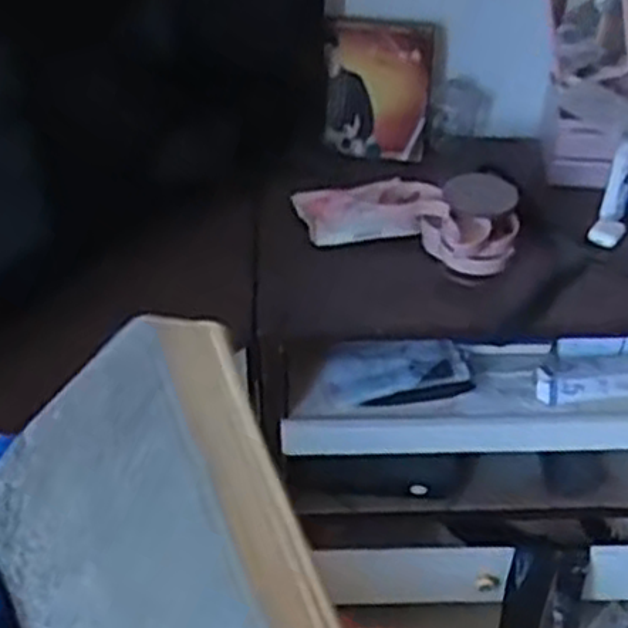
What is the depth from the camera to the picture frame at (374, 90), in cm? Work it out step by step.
Opposite edges: (380, 20), (381, 160)
Real span across the view ≈ 21.5 cm
Span in pixels = √((381 - 380)² + (160 - 20)²) = 140 px
Focal length ≈ 960 px
Distance = focal length × real span / span in pixels = 960 × 21.5 / 140 = 147.4 cm
